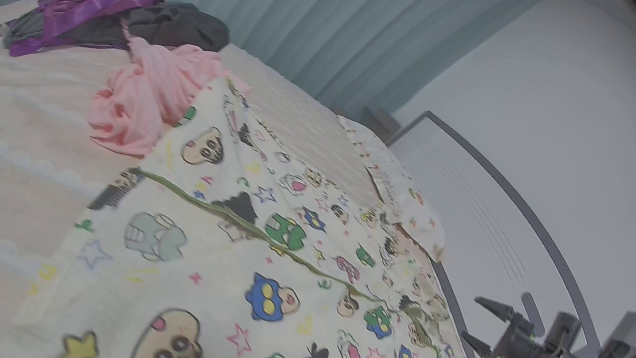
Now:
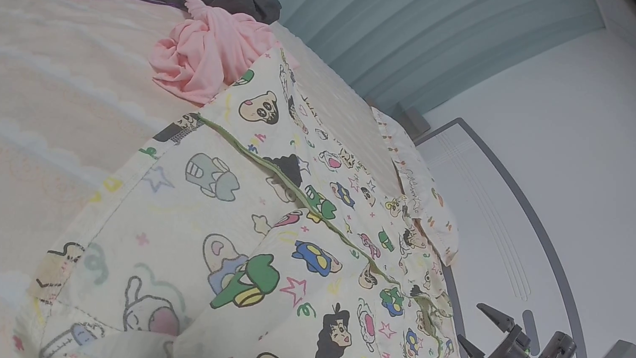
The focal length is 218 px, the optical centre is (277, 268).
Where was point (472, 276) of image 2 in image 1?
[465, 269]
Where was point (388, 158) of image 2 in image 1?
[360, 166]
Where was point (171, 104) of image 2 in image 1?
[109, 163]
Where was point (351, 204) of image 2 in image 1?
[321, 227]
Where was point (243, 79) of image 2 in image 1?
[185, 118]
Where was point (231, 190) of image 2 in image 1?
[177, 247]
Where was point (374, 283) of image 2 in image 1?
[355, 307]
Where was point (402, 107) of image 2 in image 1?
[370, 110]
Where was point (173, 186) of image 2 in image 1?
[112, 258]
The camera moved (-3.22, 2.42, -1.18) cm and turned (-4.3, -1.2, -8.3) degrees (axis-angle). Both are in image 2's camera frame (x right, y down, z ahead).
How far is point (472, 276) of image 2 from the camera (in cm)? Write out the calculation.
Same point in image 1: (465, 269)
Lens distortion: too large to triangulate
Depth by eye ≈ 67.4 cm
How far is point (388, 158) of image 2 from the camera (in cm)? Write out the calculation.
Same point in image 1: (360, 166)
Lens distortion: too large to triangulate
Depth by eye ≈ 67.2 cm
